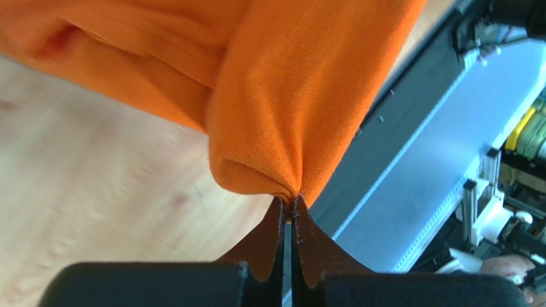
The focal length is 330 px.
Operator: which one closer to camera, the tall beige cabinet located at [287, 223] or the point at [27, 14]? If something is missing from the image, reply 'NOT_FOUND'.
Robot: NOT_FOUND
